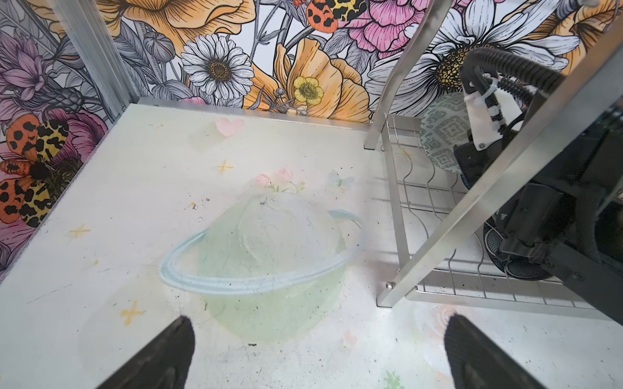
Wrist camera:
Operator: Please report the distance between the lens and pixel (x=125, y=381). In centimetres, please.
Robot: 6.7
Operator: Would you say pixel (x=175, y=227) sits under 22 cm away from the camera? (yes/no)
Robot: No
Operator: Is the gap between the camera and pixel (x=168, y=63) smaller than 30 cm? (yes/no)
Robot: No
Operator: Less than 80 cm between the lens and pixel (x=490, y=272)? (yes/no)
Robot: Yes
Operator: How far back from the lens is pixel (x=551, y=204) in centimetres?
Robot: 20.0
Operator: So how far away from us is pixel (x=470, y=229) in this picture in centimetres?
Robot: 18.6
